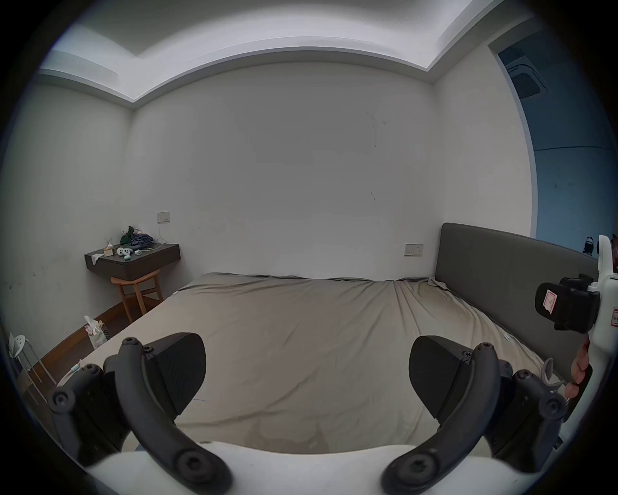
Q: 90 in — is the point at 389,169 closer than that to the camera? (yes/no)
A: yes
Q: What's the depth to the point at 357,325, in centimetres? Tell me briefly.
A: The point at 357,325 has a depth from the camera of 79.8 cm.
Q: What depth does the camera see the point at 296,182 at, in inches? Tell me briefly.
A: From the lens, the point at 296,182 is about 49.3 in away.
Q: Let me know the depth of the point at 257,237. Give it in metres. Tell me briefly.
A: Seen from the camera, the point at 257,237 lies at a depth of 1.340 m.
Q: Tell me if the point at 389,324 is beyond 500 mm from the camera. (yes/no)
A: yes
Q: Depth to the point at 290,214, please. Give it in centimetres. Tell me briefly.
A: In camera coordinates, the point at 290,214 has a depth of 130.0 cm.
